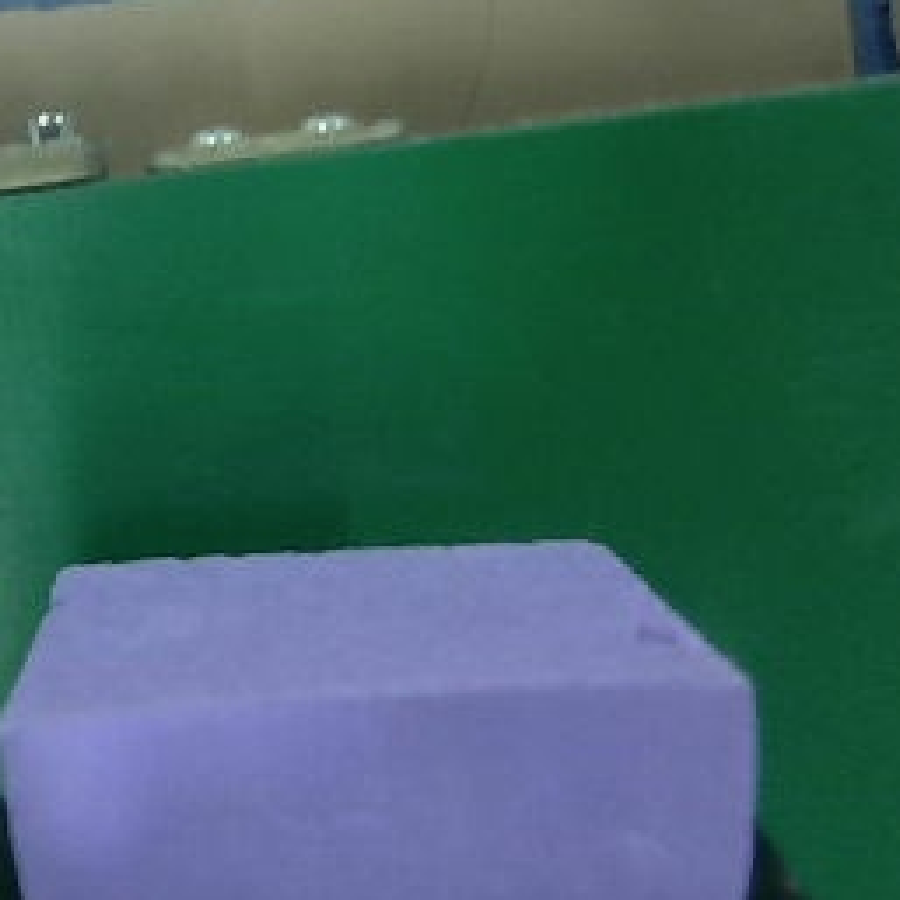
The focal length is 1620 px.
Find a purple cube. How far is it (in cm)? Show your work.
Location: (383, 824)
Opposite edges: (15, 840), (751, 840)
Size in pixels = 751 - 15 = 736 px
Real size ≈ 6.1 cm
Distance = focal length × real size / size in pixels = 1620 × 6.1 / 736 = 13.4 cm
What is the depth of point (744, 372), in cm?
20.7
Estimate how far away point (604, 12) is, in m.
0.275
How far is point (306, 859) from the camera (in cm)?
13.5
